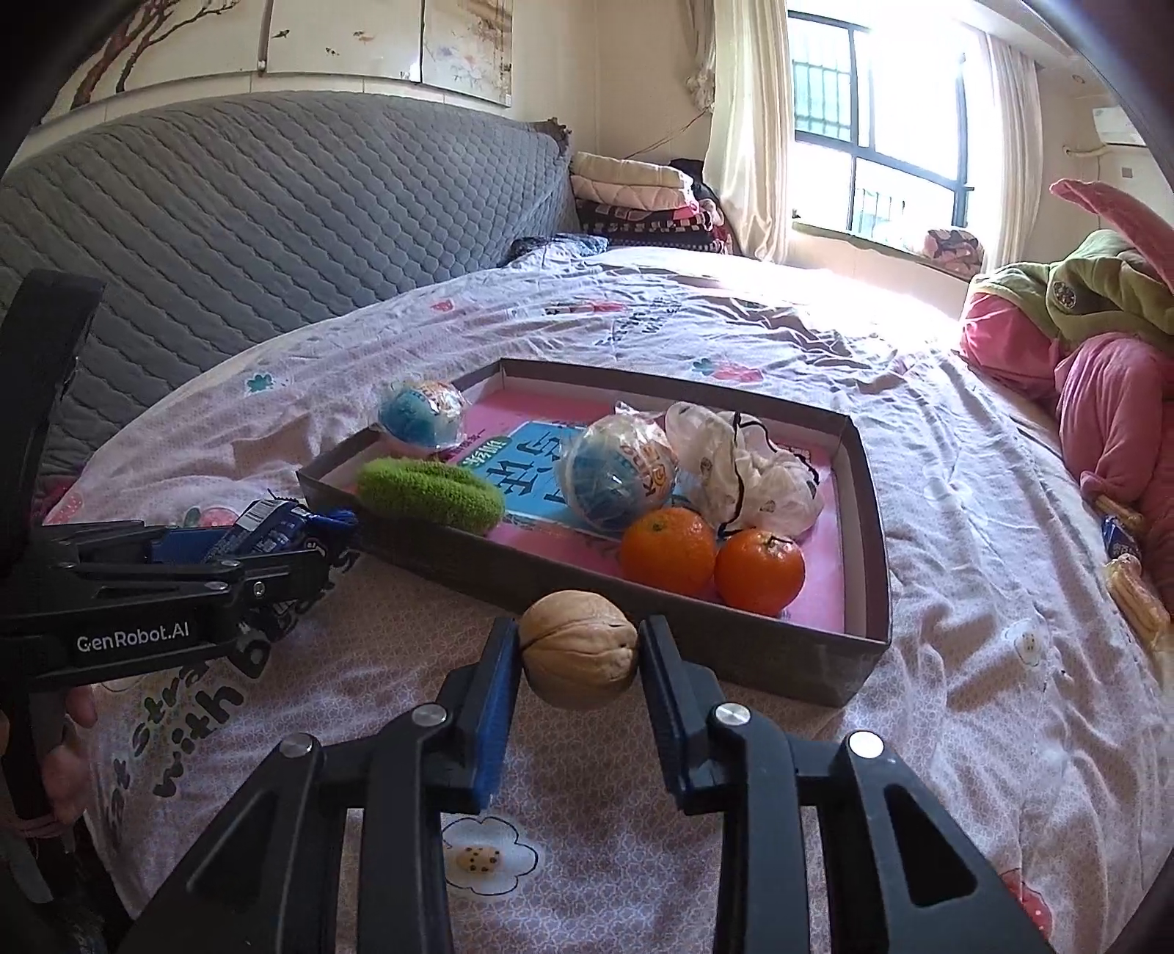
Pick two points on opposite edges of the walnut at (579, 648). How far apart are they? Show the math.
True size ≈ 3.2 cm
Endpoints: (572, 590), (588, 711)
Size in the image = √((588 − 572)² + (711 − 590)²) = 122 px
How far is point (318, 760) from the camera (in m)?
0.061
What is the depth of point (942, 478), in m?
0.263
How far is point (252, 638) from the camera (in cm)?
16.6
